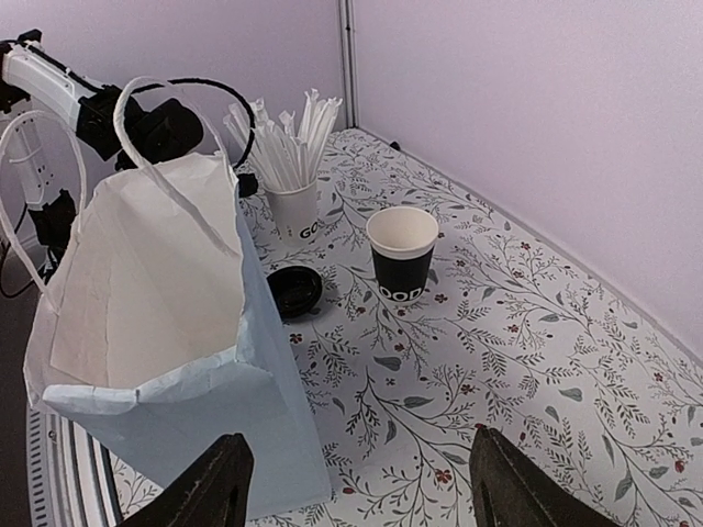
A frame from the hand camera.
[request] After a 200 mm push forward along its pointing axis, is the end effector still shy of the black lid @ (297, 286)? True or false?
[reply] True
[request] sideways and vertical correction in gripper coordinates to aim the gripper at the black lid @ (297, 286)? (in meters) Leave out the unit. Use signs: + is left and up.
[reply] (0.078, -0.167)
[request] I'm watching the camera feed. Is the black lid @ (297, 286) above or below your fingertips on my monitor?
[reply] Above
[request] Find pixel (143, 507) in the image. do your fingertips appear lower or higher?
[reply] Higher
